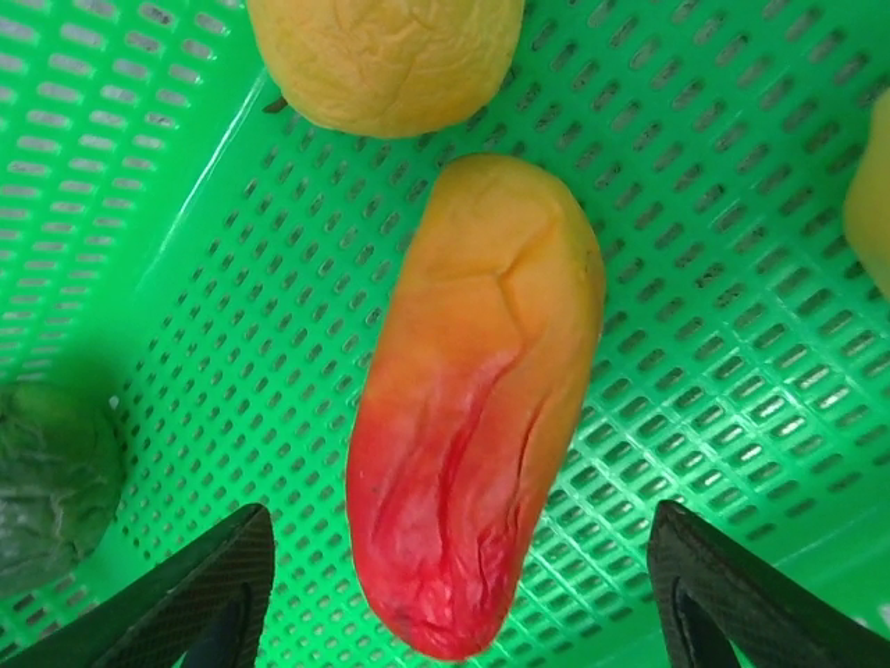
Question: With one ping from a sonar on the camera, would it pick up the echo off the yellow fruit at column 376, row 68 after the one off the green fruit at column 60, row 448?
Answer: no

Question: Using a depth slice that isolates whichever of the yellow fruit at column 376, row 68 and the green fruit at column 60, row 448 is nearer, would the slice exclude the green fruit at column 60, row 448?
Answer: yes

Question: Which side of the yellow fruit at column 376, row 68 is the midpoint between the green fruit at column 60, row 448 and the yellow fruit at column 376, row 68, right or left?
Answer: left

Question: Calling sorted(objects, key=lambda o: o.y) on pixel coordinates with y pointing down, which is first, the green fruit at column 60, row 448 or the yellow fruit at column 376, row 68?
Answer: the yellow fruit

